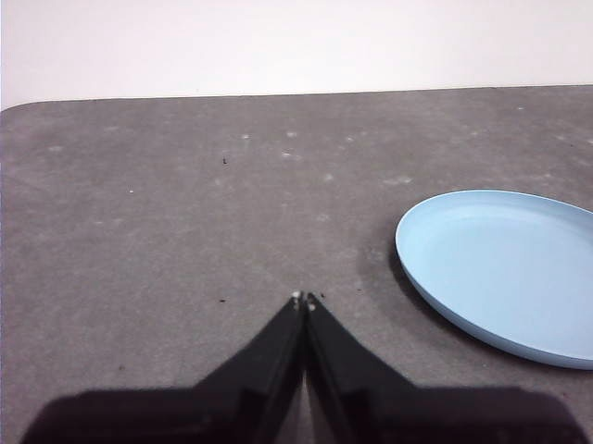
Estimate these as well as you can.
Quick one: depth of pixel column 88, row 92? Answer: 688 mm
How far does the camera sit from the plate at column 504, row 268? Answer: 332 mm
How far would I have to move to get from the plate at column 504, row 268 to pixel column 165, row 226 in a straight line? Answer: 288 mm
In this image, which is closer: pixel column 493, row 80 or pixel column 24, row 322? Answer: pixel column 24, row 322
Camera distance of pixel column 165, row 226? Answer: 379 mm
How far back from the lens is pixel column 500, row 151? Answer: 549 mm
Depth of pixel column 166, row 352 from the viewer? Answer: 261 mm
